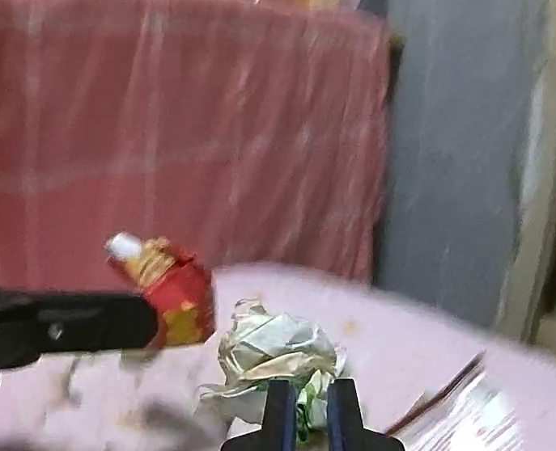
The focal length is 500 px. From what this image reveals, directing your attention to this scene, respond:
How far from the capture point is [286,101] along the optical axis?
502 millimetres

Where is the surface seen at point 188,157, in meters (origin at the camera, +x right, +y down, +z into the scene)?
(-0.077, -0.059, 0.418)

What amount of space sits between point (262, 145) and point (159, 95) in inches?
5.51

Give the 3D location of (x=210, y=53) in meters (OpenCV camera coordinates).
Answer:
(-0.058, -0.148, 0.407)

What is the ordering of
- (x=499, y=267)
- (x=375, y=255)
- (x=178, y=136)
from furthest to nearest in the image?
(x=375, y=255) → (x=499, y=267) → (x=178, y=136)

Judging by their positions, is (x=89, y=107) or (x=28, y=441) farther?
(x=89, y=107)

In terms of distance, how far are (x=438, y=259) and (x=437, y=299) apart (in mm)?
68

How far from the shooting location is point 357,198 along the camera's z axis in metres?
0.655

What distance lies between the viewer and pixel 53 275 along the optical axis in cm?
34.1

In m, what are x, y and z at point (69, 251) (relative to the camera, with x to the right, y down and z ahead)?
(-0.156, 0.017, 0.348)

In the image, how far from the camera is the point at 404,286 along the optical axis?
0.796 metres

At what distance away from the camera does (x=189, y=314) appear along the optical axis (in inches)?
7.25

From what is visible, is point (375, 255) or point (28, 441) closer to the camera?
point (28, 441)

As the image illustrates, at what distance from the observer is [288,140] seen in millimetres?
519

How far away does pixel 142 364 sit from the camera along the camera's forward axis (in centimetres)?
27.3

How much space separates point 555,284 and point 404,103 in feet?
3.513

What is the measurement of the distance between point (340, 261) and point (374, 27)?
1.032ft

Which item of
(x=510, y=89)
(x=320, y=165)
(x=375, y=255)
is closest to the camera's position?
(x=320, y=165)

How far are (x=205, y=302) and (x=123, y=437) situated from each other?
85 mm

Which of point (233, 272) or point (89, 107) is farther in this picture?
point (233, 272)

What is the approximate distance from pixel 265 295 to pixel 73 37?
0.756 ft

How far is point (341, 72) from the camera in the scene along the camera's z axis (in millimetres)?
570

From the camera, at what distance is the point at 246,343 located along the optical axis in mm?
145
